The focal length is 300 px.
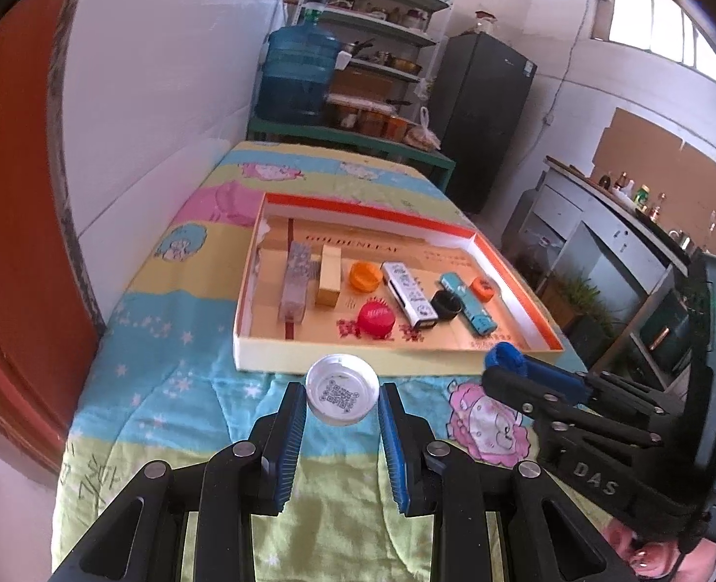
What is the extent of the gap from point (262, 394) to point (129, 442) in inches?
3.61

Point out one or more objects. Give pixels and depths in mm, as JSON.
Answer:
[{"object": "cartoon bedspread", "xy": [164, 369], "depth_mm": 162}, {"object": "white cap", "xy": [343, 390], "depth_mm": 120}]

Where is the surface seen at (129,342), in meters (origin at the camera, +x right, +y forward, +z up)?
(-0.161, 0.166, -0.034)

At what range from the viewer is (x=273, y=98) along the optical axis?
891 millimetres

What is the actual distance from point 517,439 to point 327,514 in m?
0.158

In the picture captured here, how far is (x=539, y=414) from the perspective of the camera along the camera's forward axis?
4.50 inches

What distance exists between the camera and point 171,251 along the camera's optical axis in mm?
251

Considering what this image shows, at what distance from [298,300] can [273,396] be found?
75 mm

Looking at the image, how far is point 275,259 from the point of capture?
0.273 m

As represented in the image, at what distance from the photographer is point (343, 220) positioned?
0.372 meters

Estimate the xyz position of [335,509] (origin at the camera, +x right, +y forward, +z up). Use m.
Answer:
(-0.011, 0.130, -0.116)

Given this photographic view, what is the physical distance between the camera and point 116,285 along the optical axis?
18.6cm

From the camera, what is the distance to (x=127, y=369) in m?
0.151

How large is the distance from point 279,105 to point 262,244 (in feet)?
2.939

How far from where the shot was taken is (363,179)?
1.905ft

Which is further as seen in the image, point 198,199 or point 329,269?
point 198,199

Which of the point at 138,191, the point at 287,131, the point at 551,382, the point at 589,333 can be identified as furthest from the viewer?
the point at 589,333

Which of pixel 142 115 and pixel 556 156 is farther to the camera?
pixel 556 156
